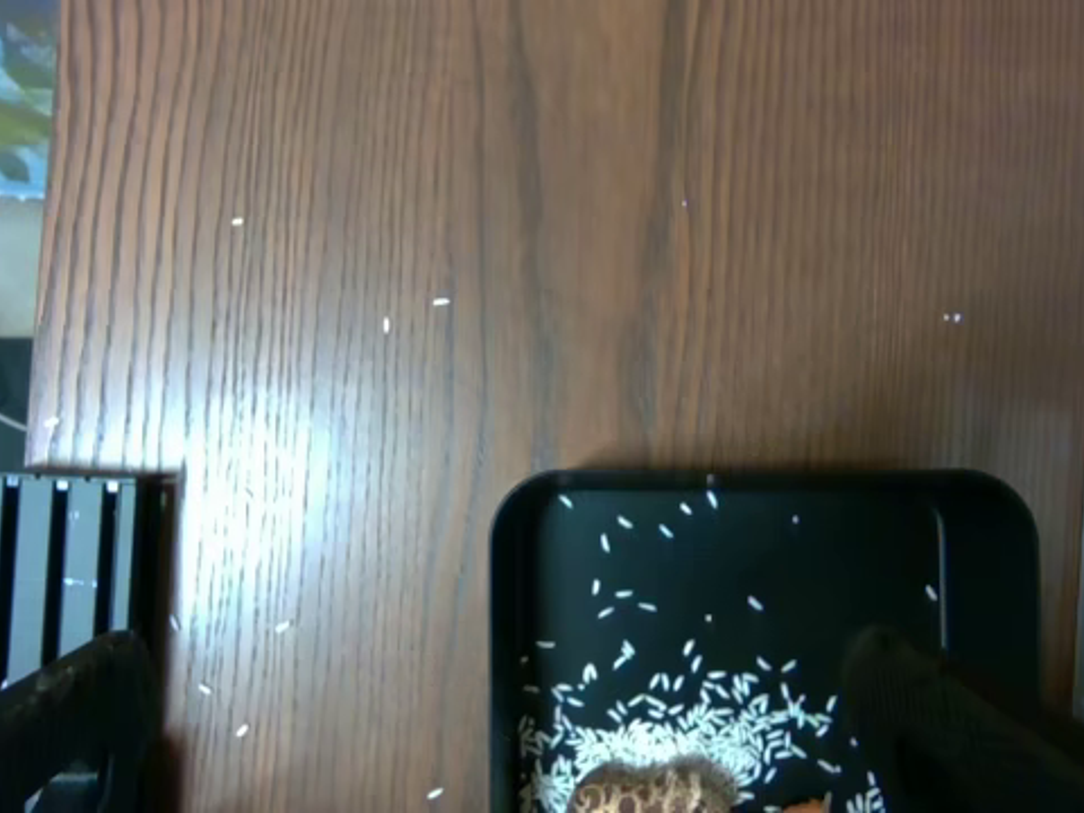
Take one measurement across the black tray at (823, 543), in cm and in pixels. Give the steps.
Real span ≈ 18.9 cm
Edge pixels: (491, 641), (1037, 641)
Span in the image = 1037 − 491 = 546 px
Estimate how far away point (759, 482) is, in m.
0.282
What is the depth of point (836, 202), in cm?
29.4
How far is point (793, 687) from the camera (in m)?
0.284
